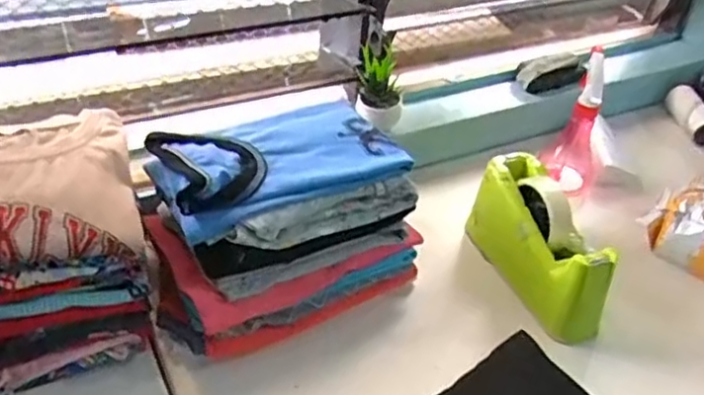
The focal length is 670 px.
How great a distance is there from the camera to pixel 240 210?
0.617 m

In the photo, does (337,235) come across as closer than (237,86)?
Yes

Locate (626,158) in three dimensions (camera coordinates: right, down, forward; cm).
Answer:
(41.6, -5.9, 101.8)

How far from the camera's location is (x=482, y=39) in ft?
3.722

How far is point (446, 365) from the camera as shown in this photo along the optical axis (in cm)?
69.1

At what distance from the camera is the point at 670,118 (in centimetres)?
112.2

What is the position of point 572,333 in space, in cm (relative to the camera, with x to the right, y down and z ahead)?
(23.4, 14.5, 71.5)

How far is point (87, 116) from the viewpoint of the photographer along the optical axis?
2.134ft

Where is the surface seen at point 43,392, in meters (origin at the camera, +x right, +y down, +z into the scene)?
(-0.279, 0.176, 0.606)

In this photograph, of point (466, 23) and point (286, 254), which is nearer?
point (286, 254)

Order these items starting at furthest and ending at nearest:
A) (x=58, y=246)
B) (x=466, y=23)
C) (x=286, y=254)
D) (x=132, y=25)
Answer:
(x=466, y=23) → (x=132, y=25) → (x=286, y=254) → (x=58, y=246)

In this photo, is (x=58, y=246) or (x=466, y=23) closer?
(x=58, y=246)

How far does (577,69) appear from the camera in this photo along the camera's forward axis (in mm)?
1014

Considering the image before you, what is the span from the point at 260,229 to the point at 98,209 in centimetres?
14.3

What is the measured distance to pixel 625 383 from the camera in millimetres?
693

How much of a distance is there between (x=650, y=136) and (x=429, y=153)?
0.368 metres

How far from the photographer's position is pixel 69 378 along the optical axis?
2.041 feet

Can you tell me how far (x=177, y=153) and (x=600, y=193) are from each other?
61.2 centimetres

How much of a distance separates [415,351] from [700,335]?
317 millimetres

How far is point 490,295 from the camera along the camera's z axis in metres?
0.774

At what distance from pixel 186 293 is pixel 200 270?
0.086ft

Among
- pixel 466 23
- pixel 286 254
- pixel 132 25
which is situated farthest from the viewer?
pixel 466 23

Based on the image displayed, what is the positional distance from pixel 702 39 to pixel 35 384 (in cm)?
110.5
